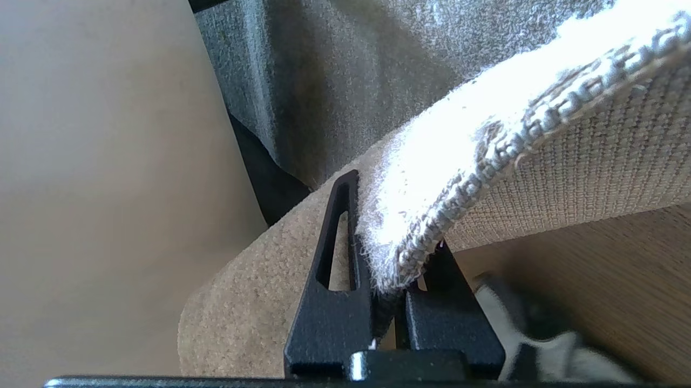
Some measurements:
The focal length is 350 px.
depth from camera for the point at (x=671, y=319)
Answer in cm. The z-distance from the camera to the point at (x=671, y=319) is 26.2 centimeters.
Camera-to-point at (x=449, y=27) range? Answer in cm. The distance between the lens and the point at (x=449, y=27) is 26.9 centimeters.
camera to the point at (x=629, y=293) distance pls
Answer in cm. In camera coordinates, the point at (x=629, y=293) has a depth of 27.7 centimeters.
